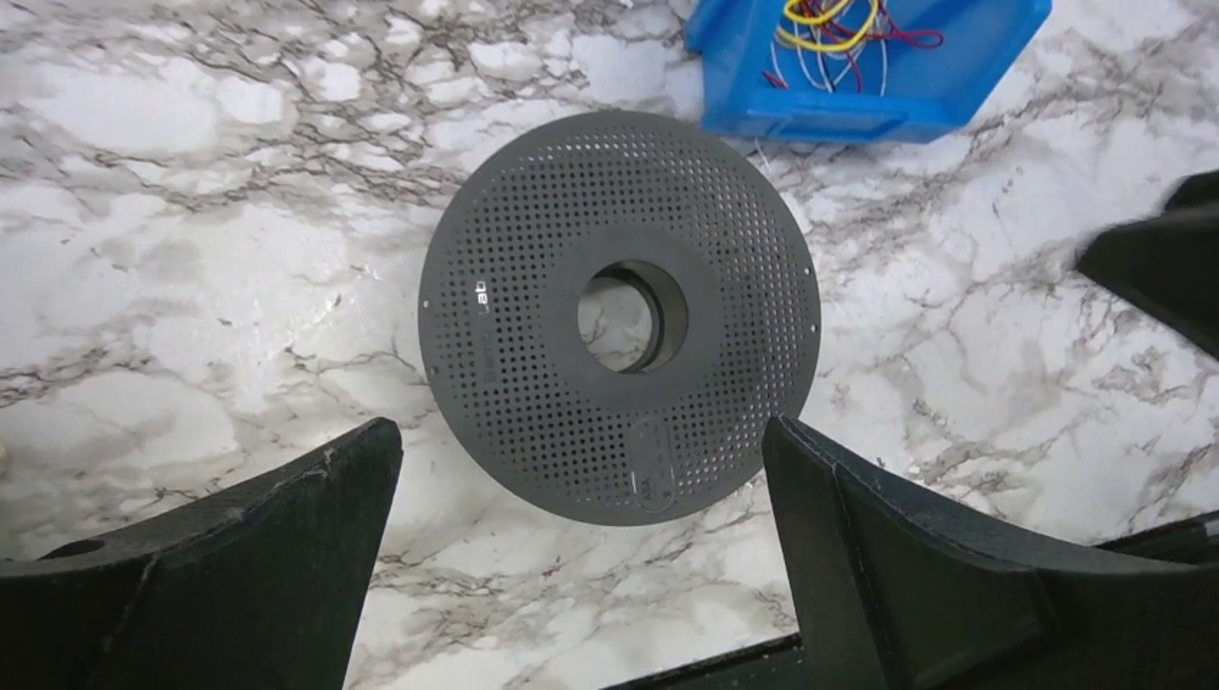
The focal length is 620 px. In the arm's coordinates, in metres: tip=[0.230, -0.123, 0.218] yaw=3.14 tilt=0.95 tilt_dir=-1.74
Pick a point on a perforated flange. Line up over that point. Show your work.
Perforated flange: at (615, 194)
Spot straight below the gripper: (525, 411)
Offset right in the picture: about 0.041 m
Offset up in the picture: about 0.102 m
Picture right, in the arm's axes = (cos(yaw), sin(yaw)) = (cos(3.14), sin(3.14)) = (-1.000, 0.002)
Picture up, in the arm's axes = (-sin(yaw), cos(yaw)) = (-0.002, -1.000)
Move = offset right * picture right + offset up * picture up = 0.041 * (-1.000, 0.002) + 0.102 * (-0.002, -1.000) = (-0.041, -0.102) m
Target = tip + move = (0.230, -0.123) + (-0.041, -0.102) = (0.189, -0.225) m
Length of the move = sqrt((-0.041)^2 + (-0.102)^2) = 0.110 m
Lined up to begin with (within 0.02 m)? 0.110 >= 0.02, so no
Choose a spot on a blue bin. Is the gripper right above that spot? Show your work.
Blue bin: at (946, 78)
Spot straight below the gripper: (525, 411)
Offset right in the picture: about 0.238 m
Offset up in the picture: about 0.187 m
Picture right, in the arm's axes = (cos(yaw), sin(yaw)) = (cos(3.14), sin(3.14)) = (-1.000, 0.002)
Picture up, in the arm's axes = (-sin(yaw), cos(yaw)) = (-0.002, -1.000)
Move = offset right * picture right + offset up * picture up = 0.238 * (-1.000, 0.002) + 0.187 * (-0.002, -1.000) = (-0.238, -0.187) m
Target = tip + move = (0.230, -0.123) + (-0.238, -0.187) = (-0.008, -0.310) m
Length of the move = sqrt((-0.238)^2 + (-0.187)^2) = 0.303 m
Lined up (within 0.02 m)? 0.303 >= 0.02, so no
